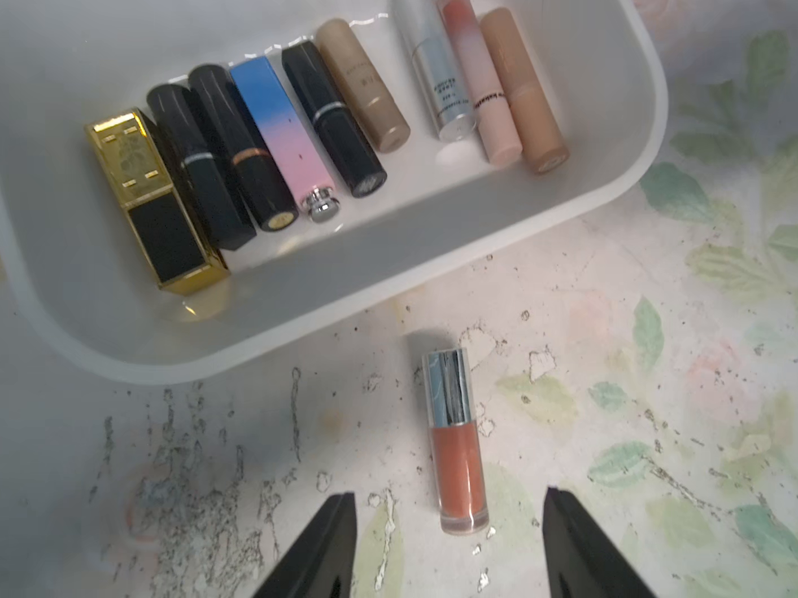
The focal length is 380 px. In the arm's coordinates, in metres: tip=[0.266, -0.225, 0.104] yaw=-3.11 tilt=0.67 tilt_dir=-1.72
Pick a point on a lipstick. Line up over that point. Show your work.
Lipstick: at (457, 437)
Going straight down, the gripper lands at: (421, 431)
Gap right in the picture ~ 0.015 m
Gap up in the picture ~ 0.001 m
Picture right, in the arm's axes = (cos(yaw), sin(yaw)) = (cos(-3.11), sin(-3.11)) = (-1.000, -0.032)
Picture up, in the arm's axes = (-sin(yaw), cos(yaw)) = (0.032, -1.000)
Move = gap right * picture right + gap up * picture up = 0.015 * (-1.000, -0.032) + 0.001 * (0.032, -1.000) = (-0.015, -0.001) m
Goal = tip + move = (0.266, -0.225) + (-0.015, -0.001) = (0.251, -0.226) m
Length of the move = sqrt((-0.015)**2 + (-0.001)**2) = 0.015 m
Lined up to begin with (within 0.02 m)? 0.015 < 0.02, so yes
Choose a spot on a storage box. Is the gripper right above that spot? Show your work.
Storage box: at (658, 115)
Going straight down, the gripper lands at: (421, 431)
Gap right in the picture ~ 0.092 m
Gap up in the picture ~ 0.125 m
Picture right, in the arm's axes = (cos(yaw), sin(yaw)) = (cos(-3.11), sin(-3.11)) = (-1.000, -0.032)
Picture up, in the arm's axes = (-sin(yaw), cos(yaw)) = (0.032, -1.000)
Move = gap right * picture right + gap up * picture up = 0.092 * (-1.000, -0.032) + 0.125 * (0.032, -1.000) = (-0.088, -0.128) m
Goal = tip + move = (0.266, -0.225) + (-0.088, -0.128) = (0.178, -0.353) m
Length of the move = sqrt((-0.088)**2 + (-0.128)**2) = 0.155 m
Lined up (within 0.02 m)? 0.155 >= 0.02, so no
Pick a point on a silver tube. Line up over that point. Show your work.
Silver tube: at (435, 60)
Going straight down, the gripper lands at: (421, 431)
Gap right in the picture ~ 0.004 m
Gap up in the picture ~ 0.177 m
Picture right, in the arm's axes = (cos(yaw), sin(yaw)) = (cos(-3.11), sin(-3.11)) = (-1.000, -0.032)
Picture up, in the arm's axes = (-sin(yaw), cos(yaw)) = (0.032, -1.000)
Move = gap right * picture right + gap up * picture up = 0.004 * (-1.000, -0.032) + 0.177 * (0.032, -1.000) = (0.002, -0.177) m
Goal = tip + move = (0.266, -0.225) + (0.002, -0.177) = (0.268, -0.402) m
Length of the move = sqrt(0.002**2 + (-0.177)**2) = 0.177 m
Lined up to begin with (within 0.02 m)? 0.177 >= 0.02, so no
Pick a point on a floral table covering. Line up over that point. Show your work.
Floral table covering: at (739, 390)
Going straight down, the gripper lands at: (421, 431)
Gap right in the picture ~ 0.177 m
Gap up in the picture ~ 0.017 m
Picture right, in the arm's axes = (cos(yaw), sin(yaw)) = (cos(-3.11), sin(-3.11)) = (-1.000, -0.032)
Picture up, in the arm's axes = (-sin(yaw), cos(yaw)) = (0.032, -1.000)
Move = gap right * picture right + gap up * picture up = 0.177 * (-1.000, -0.032) + 0.017 * (0.032, -1.000) = (-0.176, -0.023) m
Goal = tip + move = (0.266, -0.225) + (-0.176, -0.023) = (0.090, -0.248) m
Length of the move = sqrt((-0.176)**2 + (-0.023)**2) = 0.177 m
Lined up to begin with (within 0.02 m)? 0.177 >= 0.02, so no
